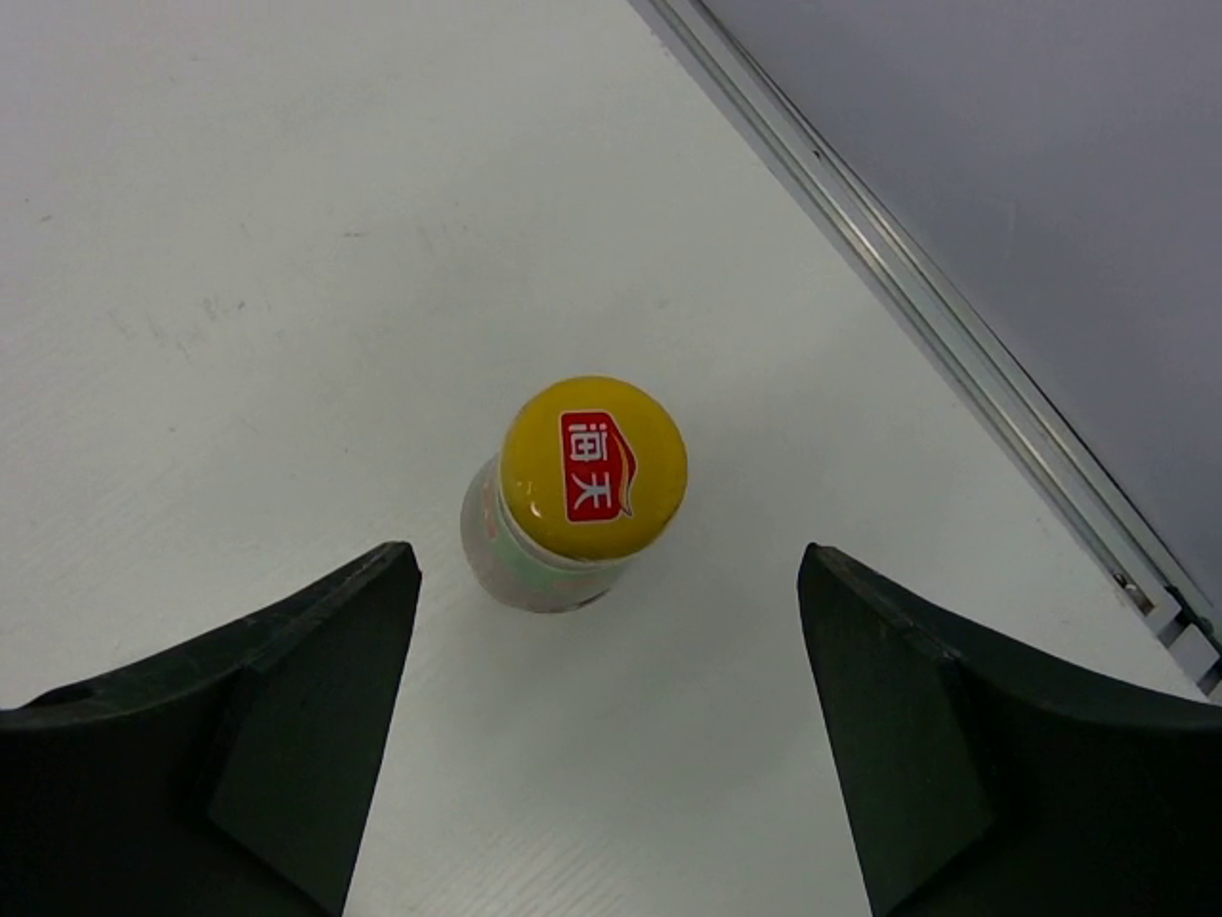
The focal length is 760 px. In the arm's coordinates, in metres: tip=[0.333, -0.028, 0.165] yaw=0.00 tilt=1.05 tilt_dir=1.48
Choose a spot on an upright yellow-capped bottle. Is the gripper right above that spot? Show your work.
Upright yellow-capped bottle: pixel (583, 491)
Where the gripper would land: (604, 560)
Gap right in the image ≈ -0.007 m
Gap up in the image ≈ 0.010 m
Image right, in the arm's axes = (cos(yaw), sin(yaw)) = (cos(0.00), sin(0.00)) = (1.000, 0.000)
Image up, in the arm's axes = (-sin(yaw), cos(yaw)) = (0.000, 1.000)
Move = gap right × image right + gap up × image up = -0.007 × (1.000, 0.000) + 0.010 × (0.000, 1.000) = (-0.007, 0.010) m
Target = tip + move = (0.333, -0.028) + (-0.007, 0.010) = (0.326, -0.018) m
Distance to move = √((-0.007)² + 0.010²) = 0.012 m
Lined up (within 0.02 m)? 0.012 < 0.02, so yes
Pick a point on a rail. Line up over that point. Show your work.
Rail: pixel (955, 327)
Where the gripper would land: (604, 560)
Gap right in the image ≈ 0.202 m
Gap up in the image ≈ 0.125 m
Image right, in the arm's axes = (cos(yaw), sin(yaw)) = (cos(0.00), sin(0.00)) = (1.000, 0.000)
Image up, in the arm's axes = (-sin(yaw), cos(yaw)) = (0.000, 1.000)
Move = gap right × image right + gap up × image up = 0.202 × (1.000, 0.000) + 0.125 × (0.000, 1.000) = (0.202, 0.125) m
Target = tip + move = (0.333, -0.028) + (0.202, 0.125) = (0.535, 0.097) m
Distance to move = √(0.202² + 0.125²) = 0.238 m
Already lined up (within 0.02 m)? 0.238 ≥ 0.02, so no
